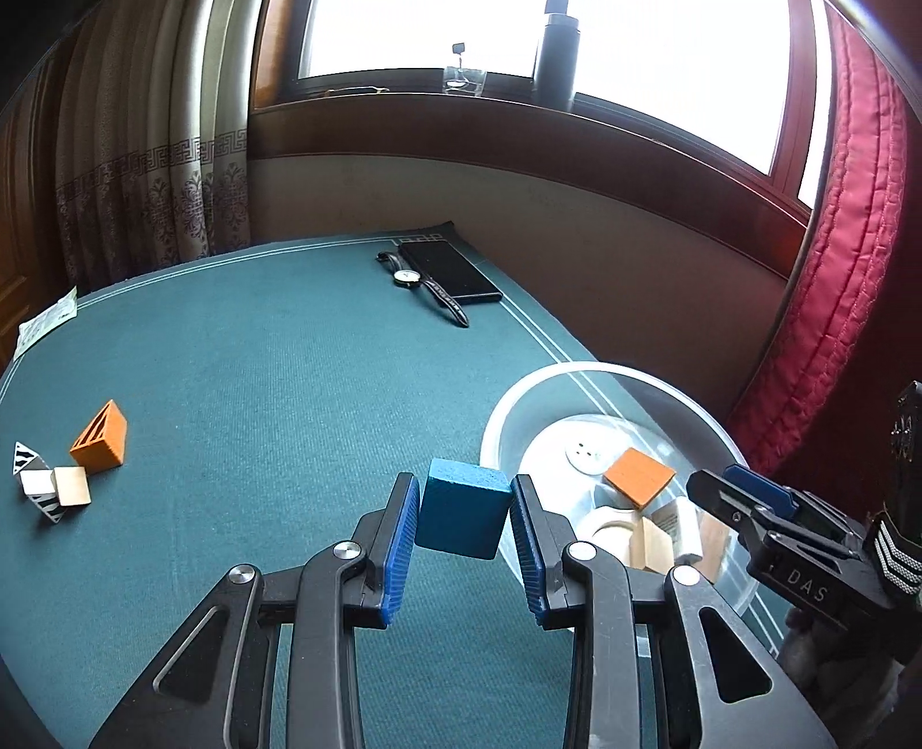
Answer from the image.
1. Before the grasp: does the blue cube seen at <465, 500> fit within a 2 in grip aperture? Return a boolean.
true
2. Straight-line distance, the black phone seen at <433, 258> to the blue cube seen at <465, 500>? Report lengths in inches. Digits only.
15.0
